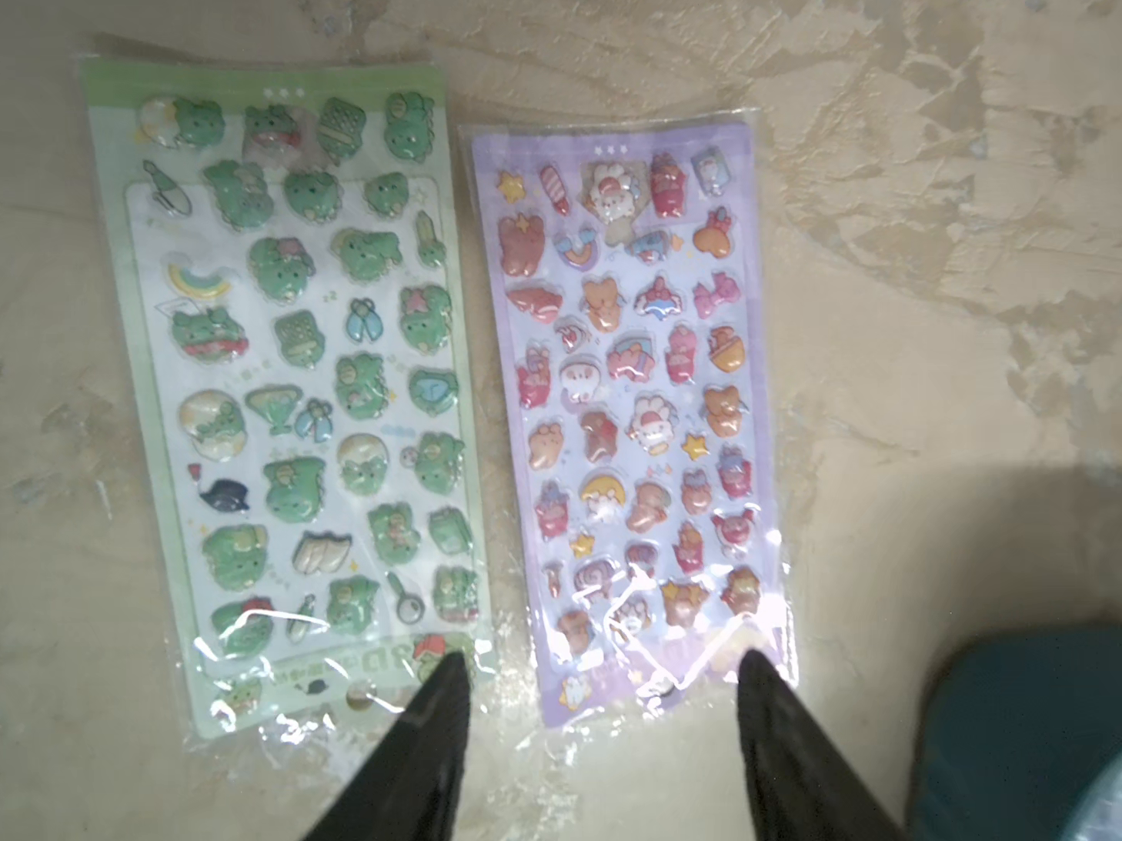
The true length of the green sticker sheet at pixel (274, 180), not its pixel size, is 0.193 meters.
